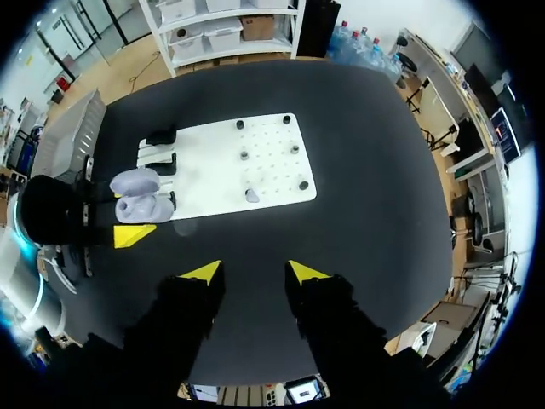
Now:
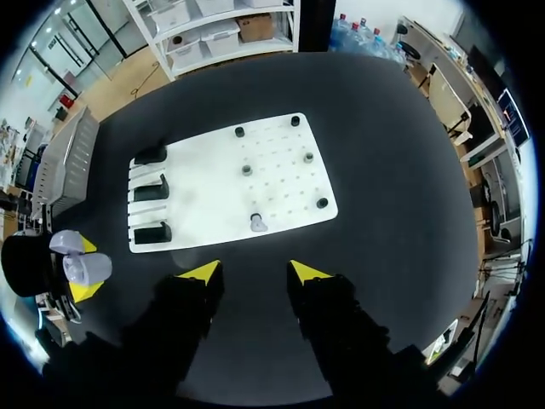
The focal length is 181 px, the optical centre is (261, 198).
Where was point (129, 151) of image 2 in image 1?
[137, 133]
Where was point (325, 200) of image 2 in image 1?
[306, 183]
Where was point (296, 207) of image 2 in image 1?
[282, 187]
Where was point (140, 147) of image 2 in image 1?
[150, 131]
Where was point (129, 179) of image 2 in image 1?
[137, 157]
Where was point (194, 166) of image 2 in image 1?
[200, 150]
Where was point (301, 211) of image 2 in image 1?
[286, 191]
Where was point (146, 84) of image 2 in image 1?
[145, 73]
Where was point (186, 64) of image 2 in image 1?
[187, 56]
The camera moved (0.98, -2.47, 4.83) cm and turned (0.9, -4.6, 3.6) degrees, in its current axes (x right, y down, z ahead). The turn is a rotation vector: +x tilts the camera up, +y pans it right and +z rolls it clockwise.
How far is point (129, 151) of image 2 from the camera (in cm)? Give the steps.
In image 1: (137, 133)
Lens distortion: too large to triangulate
Estimated depth: about 26.2 cm
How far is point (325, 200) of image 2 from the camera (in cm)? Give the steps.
In image 1: (306, 183)
Lens distortion: small
Without the rotation = (306, 183) rotated by (-0.9, 4.6, -3.6) degrees = (321, 182)
Shift in y = 182 - 200 = -18 px
Pixels from centre = 182 - 198 = -16 px
Depth = (focal length * move down - pixels from centre * move ahead) / shift = (181 * (-2.47) - (-16) * 4.83) / (-18) = (-447.07 - (-77.28)) / (-18) = -369.79 / (-18) = 20.5 cm
